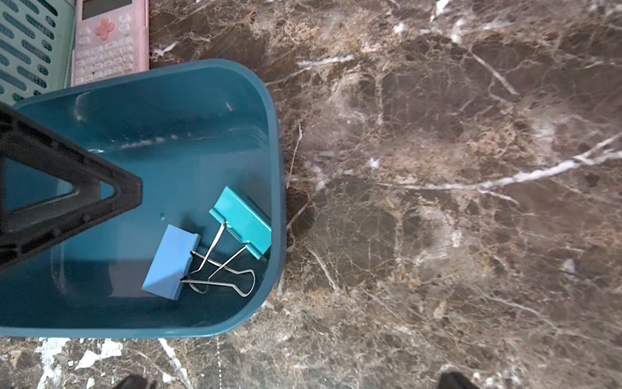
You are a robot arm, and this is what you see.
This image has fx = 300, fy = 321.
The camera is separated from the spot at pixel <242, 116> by 251 millimeters.
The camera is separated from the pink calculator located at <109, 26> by 296 millimeters.
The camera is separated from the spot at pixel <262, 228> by 216 millimeters.
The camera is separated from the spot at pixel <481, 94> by 238 millimeters.
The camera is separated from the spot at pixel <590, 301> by 198 millimeters.
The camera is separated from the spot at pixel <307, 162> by 246 millimeters.
